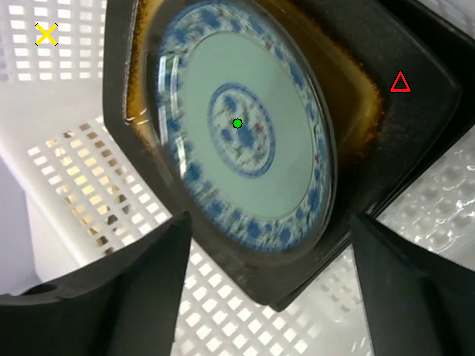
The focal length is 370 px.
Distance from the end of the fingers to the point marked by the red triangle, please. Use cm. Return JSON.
{"value_cm": 7.4}
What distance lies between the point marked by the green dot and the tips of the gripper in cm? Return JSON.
{"value_cm": 7.2}
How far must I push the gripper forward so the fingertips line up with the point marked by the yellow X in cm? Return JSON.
{"value_cm": 16.0}
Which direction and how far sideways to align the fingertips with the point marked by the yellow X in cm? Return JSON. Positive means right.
{"right_cm": -15.8}
